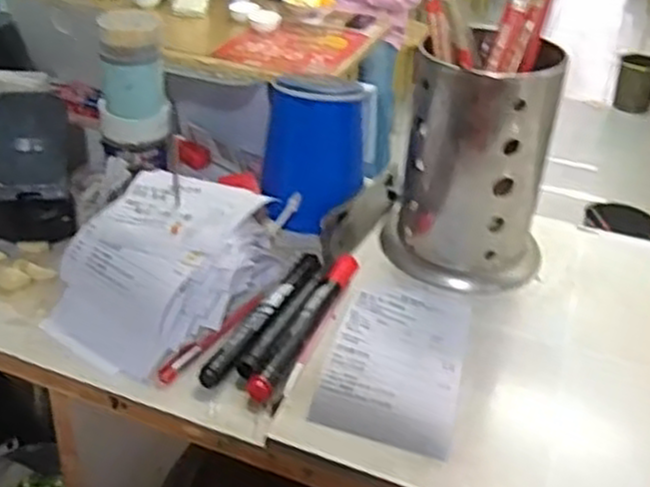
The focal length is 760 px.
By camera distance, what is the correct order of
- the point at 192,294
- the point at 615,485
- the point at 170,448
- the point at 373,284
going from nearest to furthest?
1. the point at 615,485
2. the point at 192,294
3. the point at 373,284
4. the point at 170,448

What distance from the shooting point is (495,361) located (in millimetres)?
501

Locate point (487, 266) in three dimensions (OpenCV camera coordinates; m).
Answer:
(0.117, 0.016, 0.562)

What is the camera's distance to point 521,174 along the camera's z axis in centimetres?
53.2

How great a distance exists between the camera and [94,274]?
1.653ft

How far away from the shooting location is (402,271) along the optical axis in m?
0.578

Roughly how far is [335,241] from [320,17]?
7.665ft

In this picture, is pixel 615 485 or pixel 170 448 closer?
pixel 615 485

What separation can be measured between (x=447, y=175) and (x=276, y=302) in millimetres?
152

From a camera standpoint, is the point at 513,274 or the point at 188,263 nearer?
the point at 188,263

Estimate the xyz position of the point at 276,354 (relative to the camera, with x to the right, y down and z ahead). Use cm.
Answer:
(-3.2, 7.0, 48.8)

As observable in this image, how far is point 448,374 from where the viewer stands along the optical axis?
465mm

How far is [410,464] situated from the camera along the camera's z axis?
1.409ft

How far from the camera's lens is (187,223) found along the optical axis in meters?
0.504

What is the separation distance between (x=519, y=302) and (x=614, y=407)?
100 mm

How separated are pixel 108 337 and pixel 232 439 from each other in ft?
0.349

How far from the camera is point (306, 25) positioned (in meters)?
2.668

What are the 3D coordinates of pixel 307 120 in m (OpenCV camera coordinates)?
(-0.014, -0.096, 0.585)

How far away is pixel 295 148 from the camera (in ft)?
1.950

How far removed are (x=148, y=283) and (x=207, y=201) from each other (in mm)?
71

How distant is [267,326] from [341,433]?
0.316 feet

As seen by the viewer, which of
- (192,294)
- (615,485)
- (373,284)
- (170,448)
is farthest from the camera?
(170,448)

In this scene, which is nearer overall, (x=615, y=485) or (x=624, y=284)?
(x=615, y=485)
